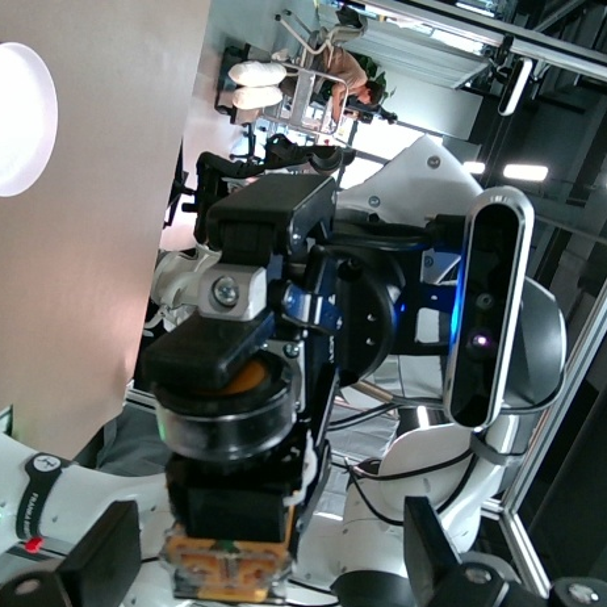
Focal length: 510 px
jaws-to-orange switch at column 226, row 566 translation: left by 1 inch; down by 1 inch; forward by 1 inch
